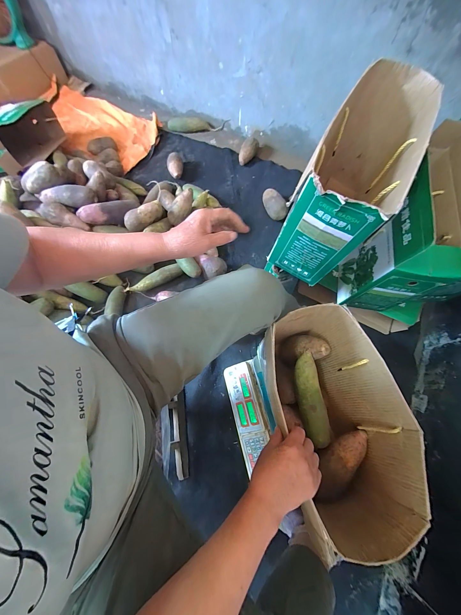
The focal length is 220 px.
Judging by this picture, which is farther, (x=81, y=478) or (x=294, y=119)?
(x=294, y=119)

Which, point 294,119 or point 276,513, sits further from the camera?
point 294,119

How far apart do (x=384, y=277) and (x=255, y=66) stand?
99.1cm

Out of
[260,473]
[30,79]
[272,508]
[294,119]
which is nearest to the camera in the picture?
[272,508]

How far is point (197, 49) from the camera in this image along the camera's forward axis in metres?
0.909

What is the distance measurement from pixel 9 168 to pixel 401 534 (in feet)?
4.735

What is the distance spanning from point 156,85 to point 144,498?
5.290 ft

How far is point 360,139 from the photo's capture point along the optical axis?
556 mm

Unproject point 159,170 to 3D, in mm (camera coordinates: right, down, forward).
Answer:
(-339, -655, 1078)

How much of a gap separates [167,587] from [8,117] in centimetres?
129.7

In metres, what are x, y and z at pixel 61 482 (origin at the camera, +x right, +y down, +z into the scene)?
(-0.148, 0.153, 0.196)

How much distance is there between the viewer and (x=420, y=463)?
1.120 ft

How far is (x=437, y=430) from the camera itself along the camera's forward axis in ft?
1.856

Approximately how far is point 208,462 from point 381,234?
2.433 feet

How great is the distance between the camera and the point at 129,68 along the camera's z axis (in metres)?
1.090

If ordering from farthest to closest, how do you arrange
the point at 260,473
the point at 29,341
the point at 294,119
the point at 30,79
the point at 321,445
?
the point at 30,79 → the point at 294,119 → the point at 321,445 → the point at 260,473 → the point at 29,341

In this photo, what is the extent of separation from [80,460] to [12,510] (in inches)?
2.16

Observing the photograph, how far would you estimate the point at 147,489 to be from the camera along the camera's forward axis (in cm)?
34.7

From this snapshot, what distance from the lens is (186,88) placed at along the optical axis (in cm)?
105.0

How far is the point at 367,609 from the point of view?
509 millimetres

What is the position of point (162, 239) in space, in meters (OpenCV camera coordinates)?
(-0.101, -0.102, 0.334)

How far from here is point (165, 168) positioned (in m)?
1.074

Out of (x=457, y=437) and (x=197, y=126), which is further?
(x=197, y=126)
